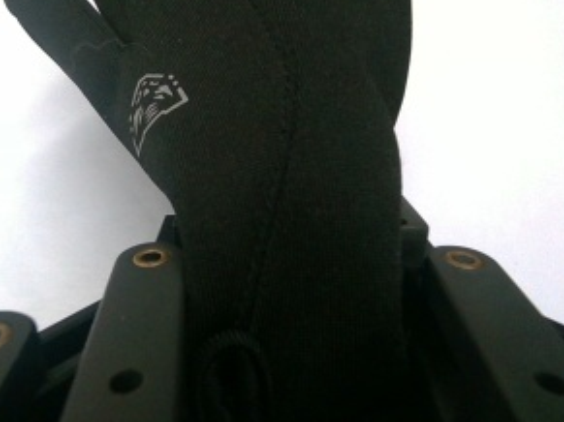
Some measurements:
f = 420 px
[request] Where in the image can you see a black glove?
[reply] (291, 148)
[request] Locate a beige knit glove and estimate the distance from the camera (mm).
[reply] I can't tell, because I don't see any beige knit glove.
